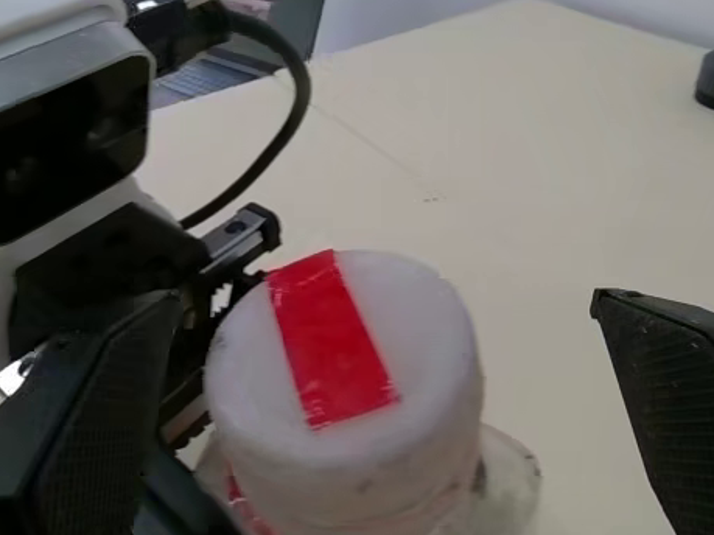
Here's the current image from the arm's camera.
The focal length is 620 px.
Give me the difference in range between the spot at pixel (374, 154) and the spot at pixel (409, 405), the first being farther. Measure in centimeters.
43.1
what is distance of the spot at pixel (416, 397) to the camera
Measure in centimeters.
9.1
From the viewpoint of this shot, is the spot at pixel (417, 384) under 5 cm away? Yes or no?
no
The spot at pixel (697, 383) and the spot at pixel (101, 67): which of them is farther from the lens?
spot at pixel (101, 67)
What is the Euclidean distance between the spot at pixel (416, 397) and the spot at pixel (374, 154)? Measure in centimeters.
44.6
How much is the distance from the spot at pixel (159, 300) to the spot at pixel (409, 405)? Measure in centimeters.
4.0
